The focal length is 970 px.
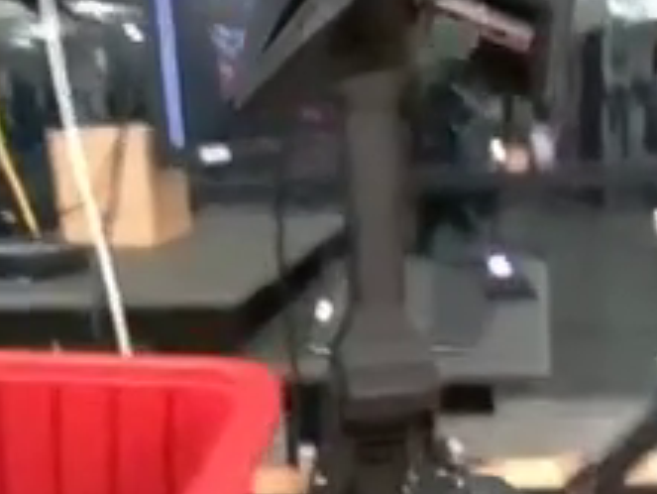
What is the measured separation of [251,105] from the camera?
38.4 centimetres

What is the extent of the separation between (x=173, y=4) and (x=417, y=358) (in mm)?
473

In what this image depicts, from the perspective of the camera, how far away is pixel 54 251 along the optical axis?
1203 mm

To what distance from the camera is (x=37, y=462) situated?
20.87 inches

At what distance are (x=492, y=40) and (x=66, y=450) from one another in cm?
31.5

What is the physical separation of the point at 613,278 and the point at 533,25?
3390mm

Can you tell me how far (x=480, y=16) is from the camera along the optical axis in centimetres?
40.0

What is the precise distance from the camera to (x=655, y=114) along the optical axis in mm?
3490

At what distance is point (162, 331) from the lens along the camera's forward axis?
1059 millimetres

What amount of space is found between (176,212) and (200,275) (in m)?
0.32

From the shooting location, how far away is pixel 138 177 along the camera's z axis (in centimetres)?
134.5

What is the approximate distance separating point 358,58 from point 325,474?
446mm

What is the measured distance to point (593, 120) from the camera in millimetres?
3519

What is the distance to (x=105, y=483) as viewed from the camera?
52.9cm

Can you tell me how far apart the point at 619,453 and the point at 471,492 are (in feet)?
2.17

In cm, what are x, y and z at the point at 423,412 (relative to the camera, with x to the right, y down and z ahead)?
(7.1, 12.4, 71.3)

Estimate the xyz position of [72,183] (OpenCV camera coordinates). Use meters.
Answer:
(-0.355, -0.086, 1.374)

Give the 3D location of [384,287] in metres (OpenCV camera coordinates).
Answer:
(0.041, 0.030, 0.698)
